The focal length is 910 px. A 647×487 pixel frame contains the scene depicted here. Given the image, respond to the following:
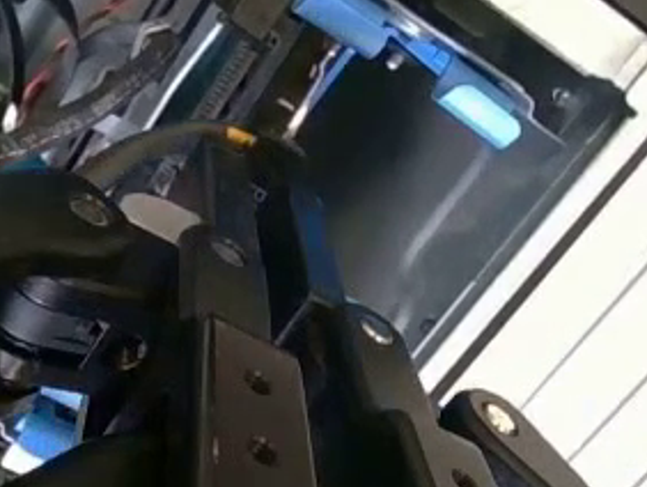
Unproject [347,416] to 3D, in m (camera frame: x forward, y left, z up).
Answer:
(0.111, -0.003, -0.021)

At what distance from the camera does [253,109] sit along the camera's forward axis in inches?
6.74

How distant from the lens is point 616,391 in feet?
1.319

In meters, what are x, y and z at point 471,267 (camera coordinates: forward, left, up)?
(0.191, -0.030, -0.005)

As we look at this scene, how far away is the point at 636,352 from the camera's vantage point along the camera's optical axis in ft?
1.294

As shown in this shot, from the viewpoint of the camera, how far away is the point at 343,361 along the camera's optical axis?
0.120 m

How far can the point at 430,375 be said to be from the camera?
0.607ft

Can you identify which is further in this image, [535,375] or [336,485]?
[535,375]

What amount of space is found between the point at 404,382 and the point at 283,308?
0.026 m

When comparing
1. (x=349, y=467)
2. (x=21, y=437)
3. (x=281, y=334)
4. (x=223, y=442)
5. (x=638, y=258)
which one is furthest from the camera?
(x=638, y=258)

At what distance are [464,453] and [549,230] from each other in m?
0.082

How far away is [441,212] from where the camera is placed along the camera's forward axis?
214mm

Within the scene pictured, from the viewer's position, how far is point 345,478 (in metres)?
0.106

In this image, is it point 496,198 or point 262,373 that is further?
point 496,198

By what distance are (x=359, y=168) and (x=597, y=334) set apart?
17.5 centimetres

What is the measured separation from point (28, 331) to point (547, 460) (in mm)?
66

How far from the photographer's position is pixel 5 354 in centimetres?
10.9
